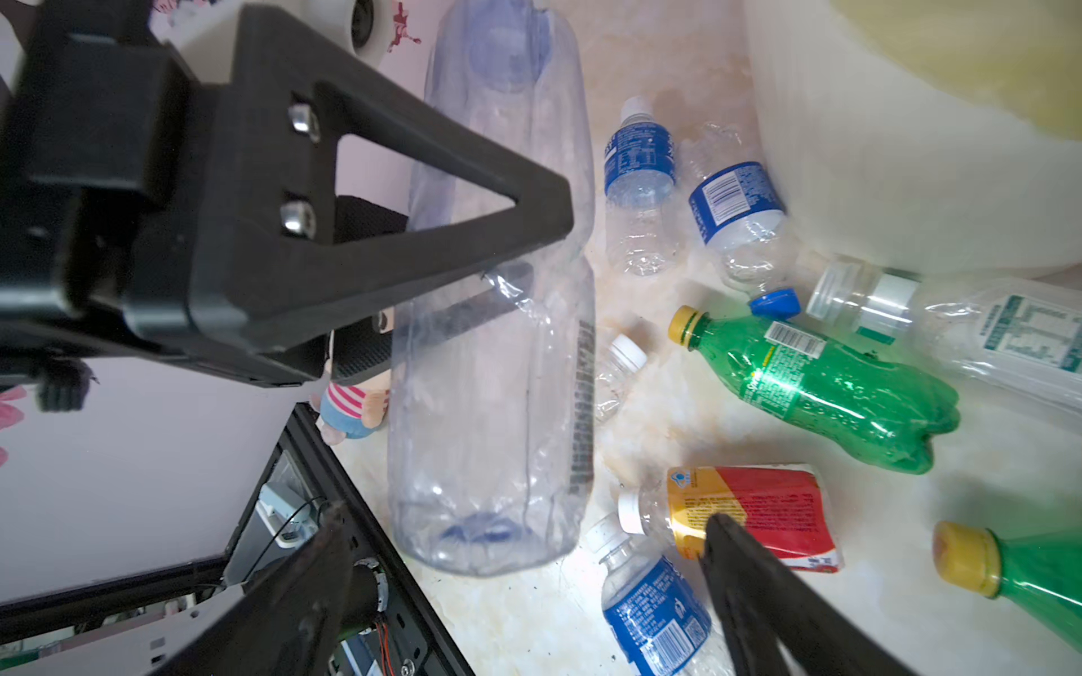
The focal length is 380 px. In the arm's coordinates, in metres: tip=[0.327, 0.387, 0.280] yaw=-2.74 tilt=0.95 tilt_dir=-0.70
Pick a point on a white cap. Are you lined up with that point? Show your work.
White cap: pixel (629, 512)
Going straight down, the gripper lands at: (681, 490)
Offset right in the picture ≈ -0.042 m
Offset up in the picture ≈ -0.016 m
Picture right, in the arm's axes = (cos(yaw), sin(yaw)) = (cos(-2.74), sin(-2.74)) = (-0.920, -0.391)
Picture up, in the arm's axes = (-sin(yaw), cos(yaw)) = (0.391, -0.920)
Move = offset right × picture right + offset up × picture up = -0.042 × (-0.920, -0.391) + (-0.016) × (0.391, -0.920) = (0.032, 0.031) m
Goal = tip + move = (0.327, 0.387) + (0.032, 0.031) = (0.359, 0.418) m
Distance to move = √(0.032² + 0.031²) = 0.045 m
Lined up (within 0.02 m)? 0.045 ≥ 0.02, so no
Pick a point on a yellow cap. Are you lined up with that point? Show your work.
Yellow cap: pixel (963, 547)
Going straight down, the gripper lands at: (681, 490)
Offset right in the picture ≈ 0.136 m
Offset up in the picture ≈ -0.023 m
Picture right, in the arm's axes = (cos(yaw), sin(yaw)) = (cos(-2.74), sin(-2.74)) = (-0.920, -0.391)
Picture up, in the arm's axes = (-sin(yaw), cos(yaw)) = (0.391, -0.920)
Move = offset right × picture right + offset up × picture up = 0.136 × (-0.920, -0.391) + (-0.023) × (0.391, -0.920) = (-0.134, -0.032) m
Goal = tip + move = (0.327, 0.387) + (-0.134, -0.032) = (0.193, 0.355) m
Distance to move = √((-0.134)² + (-0.032)²) = 0.138 m
Lined up (within 0.02 m)? 0.138 ≥ 0.02, so no
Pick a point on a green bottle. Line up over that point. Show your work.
Green bottle: pixel (873, 404)
Going straight down, the gripper lands at: (681, 490)
Offset right in the picture ≈ 0.113 m
Offset up in the picture ≈ 0.046 m
Picture right, in the arm's axes = (cos(yaw), sin(yaw)) = (cos(-2.74), sin(-2.74)) = (-0.920, -0.391)
Picture up, in the arm's axes = (-sin(yaw), cos(yaw)) = (0.391, -0.920)
Move = offset right × picture right + offset up × picture up = 0.113 × (-0.920, -0.391) + 0.046 × (0.391, -0.920) = (-0.086, -0.087) m
Goal = tip + move = (0.327, 0.387) + (-0.086, -0.087) = (0.241, 0.300) m
Distance to move = √((-0.086)² + (-0.087)²) = 0.122 m
Lined up before moving (within 0.02 m)? 0.122 ≥ 0.02, so no
